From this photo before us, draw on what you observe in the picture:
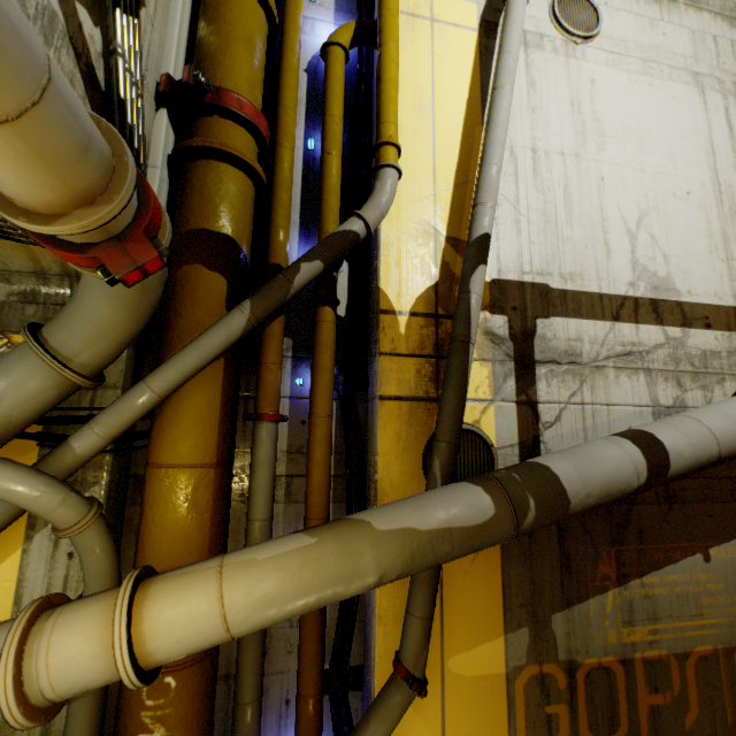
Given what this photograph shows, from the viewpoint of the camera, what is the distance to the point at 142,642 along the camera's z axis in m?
2.08

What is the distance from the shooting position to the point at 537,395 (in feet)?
13.8

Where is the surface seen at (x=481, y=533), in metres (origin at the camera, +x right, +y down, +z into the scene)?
(0.79, 1.15, 2.56)

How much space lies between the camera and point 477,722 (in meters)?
3.48

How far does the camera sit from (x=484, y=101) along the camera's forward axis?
4.77 meters

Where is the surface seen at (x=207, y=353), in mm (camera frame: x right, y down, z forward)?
(-1401, -126, 3215)

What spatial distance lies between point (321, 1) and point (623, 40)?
4.46 m

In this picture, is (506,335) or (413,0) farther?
(413,0)

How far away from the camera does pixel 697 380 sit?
15.3 ft

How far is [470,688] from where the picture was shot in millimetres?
3525

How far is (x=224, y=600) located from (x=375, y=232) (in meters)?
3.77

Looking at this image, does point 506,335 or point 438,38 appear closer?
point 506,335

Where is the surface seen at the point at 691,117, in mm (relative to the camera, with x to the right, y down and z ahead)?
(4807, -3714, 5465)

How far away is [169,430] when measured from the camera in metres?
3.18

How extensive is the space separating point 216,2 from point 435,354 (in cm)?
448

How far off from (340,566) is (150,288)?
7.44 feet

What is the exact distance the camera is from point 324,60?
4578mm

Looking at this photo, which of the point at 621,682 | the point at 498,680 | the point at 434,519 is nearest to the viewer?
the point at 434,519

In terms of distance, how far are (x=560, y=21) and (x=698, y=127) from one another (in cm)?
257

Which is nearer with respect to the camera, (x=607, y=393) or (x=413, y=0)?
(x=607, y=393)

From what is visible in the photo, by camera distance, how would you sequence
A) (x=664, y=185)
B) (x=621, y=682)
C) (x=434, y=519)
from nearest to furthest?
(x=434, y=519)
(x=621, y=682)
(x=664, y=185)

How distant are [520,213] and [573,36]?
9.95ft

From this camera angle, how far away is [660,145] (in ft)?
17.2
